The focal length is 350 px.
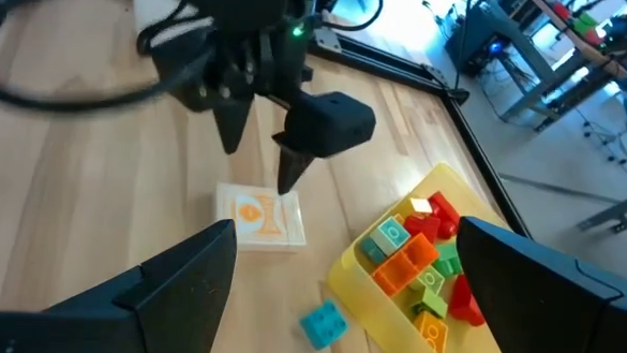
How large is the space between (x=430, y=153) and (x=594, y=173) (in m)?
4.03

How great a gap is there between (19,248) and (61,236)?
0.086ft

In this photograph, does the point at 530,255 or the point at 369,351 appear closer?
the point at 530,255

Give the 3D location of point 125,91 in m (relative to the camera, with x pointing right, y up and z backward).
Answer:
(-0.209, 0.095, -0.393)

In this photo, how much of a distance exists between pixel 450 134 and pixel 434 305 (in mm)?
423

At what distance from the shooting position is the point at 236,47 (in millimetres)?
221

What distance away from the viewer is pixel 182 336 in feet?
0.24

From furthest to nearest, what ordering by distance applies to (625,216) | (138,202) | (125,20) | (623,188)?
(623,188) → (625,216) → (125,20) → (138,202)

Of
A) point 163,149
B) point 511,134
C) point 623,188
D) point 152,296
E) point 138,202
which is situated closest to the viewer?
point 152,296

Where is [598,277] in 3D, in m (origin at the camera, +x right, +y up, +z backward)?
(0.055, -0.020, -0.066)

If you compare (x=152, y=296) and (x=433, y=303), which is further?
(x=433, y=303)

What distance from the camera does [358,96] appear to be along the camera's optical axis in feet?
2.04

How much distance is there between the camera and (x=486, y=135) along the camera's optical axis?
2.89 m

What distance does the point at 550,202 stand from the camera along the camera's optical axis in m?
2.70

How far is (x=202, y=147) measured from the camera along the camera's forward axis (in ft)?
1.31

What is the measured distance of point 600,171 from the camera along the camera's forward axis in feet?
12.19

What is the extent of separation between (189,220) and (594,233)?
3399 millimetres

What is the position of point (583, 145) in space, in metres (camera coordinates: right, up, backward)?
(3.167, 0.365, -3.969)

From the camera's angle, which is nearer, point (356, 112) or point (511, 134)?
point (356, 112)

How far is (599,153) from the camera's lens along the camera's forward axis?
4.05 m

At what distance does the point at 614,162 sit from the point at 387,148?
4981 millimetres

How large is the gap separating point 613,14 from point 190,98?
431.4 centimetres

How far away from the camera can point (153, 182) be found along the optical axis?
34.6 cm
